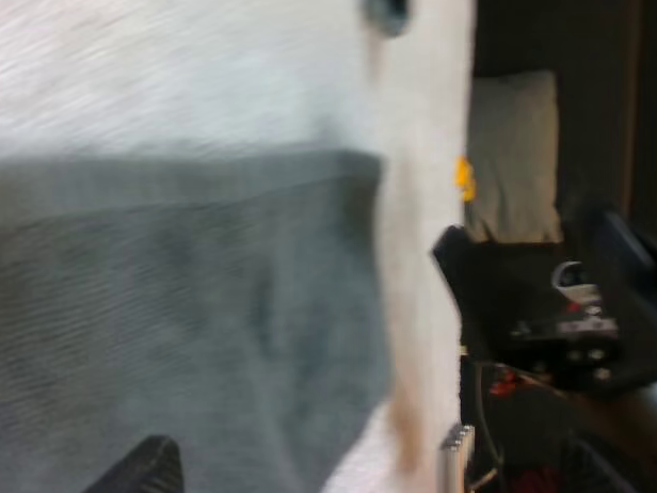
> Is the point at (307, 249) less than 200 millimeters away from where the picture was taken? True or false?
False
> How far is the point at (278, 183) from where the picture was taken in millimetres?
Around 277 millimeters
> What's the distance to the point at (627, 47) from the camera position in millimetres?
Around 898 millimeters
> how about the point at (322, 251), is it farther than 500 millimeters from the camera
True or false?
False
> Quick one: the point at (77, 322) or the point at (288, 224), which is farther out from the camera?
The point at (288, 224)
